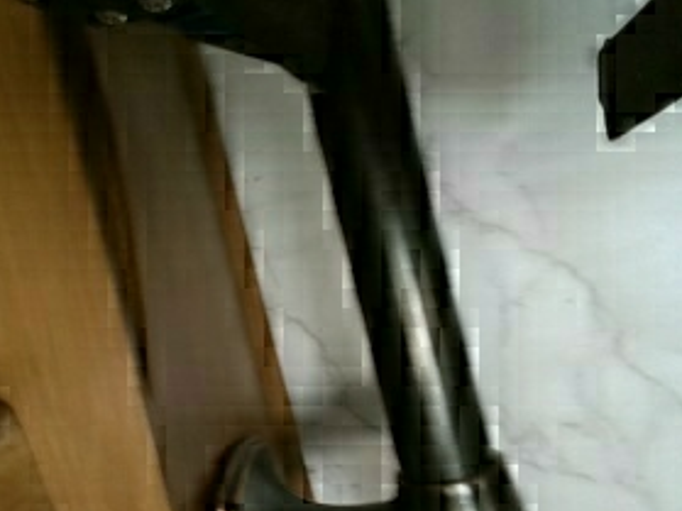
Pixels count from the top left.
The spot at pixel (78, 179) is 125 mm above the work surface.
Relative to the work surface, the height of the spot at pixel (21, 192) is 125 mm.
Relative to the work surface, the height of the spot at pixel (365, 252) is 80 mm.
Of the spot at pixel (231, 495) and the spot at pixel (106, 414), the spot at pixel (106, 414) is higher.
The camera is 243 mm above the work surface.
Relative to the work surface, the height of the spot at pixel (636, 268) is 0 mm.
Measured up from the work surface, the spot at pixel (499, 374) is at 0 mm.
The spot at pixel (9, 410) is 126 mm above the work surface.
